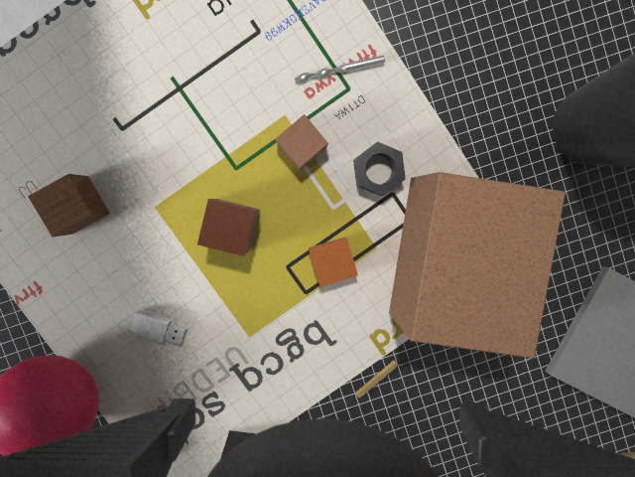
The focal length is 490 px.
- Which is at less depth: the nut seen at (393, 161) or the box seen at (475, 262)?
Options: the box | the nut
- the box
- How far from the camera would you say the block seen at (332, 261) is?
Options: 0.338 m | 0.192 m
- 0.338 m
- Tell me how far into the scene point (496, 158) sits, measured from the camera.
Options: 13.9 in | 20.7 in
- 13.9 in
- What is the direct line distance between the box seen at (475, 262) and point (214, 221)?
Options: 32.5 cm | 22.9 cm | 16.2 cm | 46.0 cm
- 16.2 cm
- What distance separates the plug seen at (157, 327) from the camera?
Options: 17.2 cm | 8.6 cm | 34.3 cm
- 34.3 cm
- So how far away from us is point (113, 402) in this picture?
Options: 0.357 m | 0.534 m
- 0.357 m
